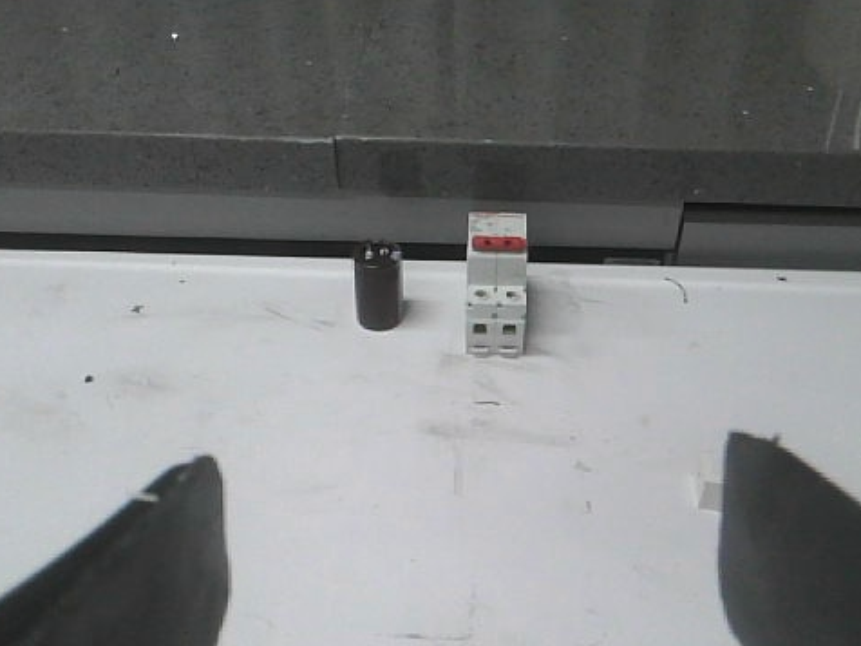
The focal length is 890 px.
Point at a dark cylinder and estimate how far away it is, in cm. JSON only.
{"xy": [378, 257], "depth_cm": 53.5}
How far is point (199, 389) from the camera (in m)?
0.518
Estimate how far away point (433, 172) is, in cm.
56.9
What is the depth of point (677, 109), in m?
0.590
